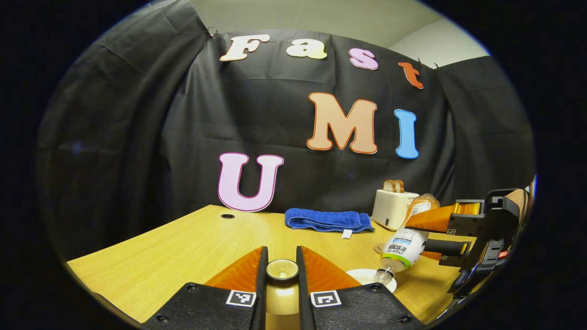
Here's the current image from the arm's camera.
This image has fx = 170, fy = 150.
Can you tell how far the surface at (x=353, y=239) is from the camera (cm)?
about 47 cm

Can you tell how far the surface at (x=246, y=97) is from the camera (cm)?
about 81 cm

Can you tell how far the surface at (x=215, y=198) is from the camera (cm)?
about 76 cm

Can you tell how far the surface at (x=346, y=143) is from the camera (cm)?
about 78 cm

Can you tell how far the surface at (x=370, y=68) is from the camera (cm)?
about 81 cm

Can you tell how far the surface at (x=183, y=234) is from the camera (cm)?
about 35 cm

